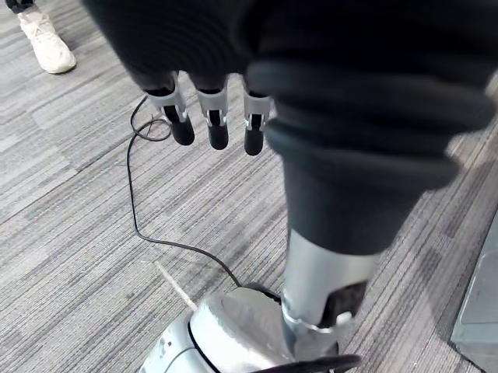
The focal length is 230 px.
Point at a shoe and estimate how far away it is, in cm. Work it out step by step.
Position in the image: (47, 51)
Edges: (33, 49), (56, 34)
Apparent size = sqrt((56 - 33)**2 + (49 - 34)**2) = 27 px
Real size ~ 8.3 cm
Distance from the camera = focal length * real size / apparent size = 230 * 8.3 / 27 = 70.7 cm
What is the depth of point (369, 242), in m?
0.094
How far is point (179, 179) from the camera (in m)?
0.564
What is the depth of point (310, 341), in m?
0.134
